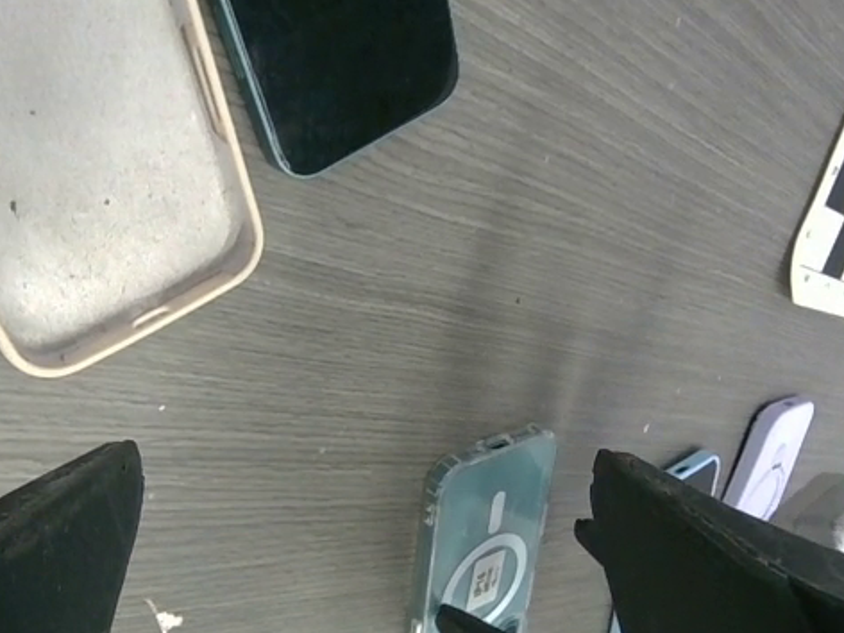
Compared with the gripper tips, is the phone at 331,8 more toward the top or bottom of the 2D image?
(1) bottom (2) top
2
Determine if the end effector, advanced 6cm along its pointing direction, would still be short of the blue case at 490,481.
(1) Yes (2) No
1
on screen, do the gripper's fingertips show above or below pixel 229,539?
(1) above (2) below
1
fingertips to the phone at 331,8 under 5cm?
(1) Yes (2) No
2
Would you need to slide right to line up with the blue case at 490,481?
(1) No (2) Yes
2
